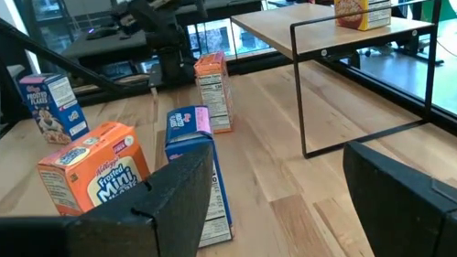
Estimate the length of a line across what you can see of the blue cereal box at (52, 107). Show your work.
True span ~ 8.4 cm
Opposite edges: (33, 116), (75, 97)
Apparent span = sqrt((75 - 33)**2 + (116 - 97)**2) = 46 px
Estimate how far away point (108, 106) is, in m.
0.687
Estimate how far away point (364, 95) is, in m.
0.568
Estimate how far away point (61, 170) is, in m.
0.233
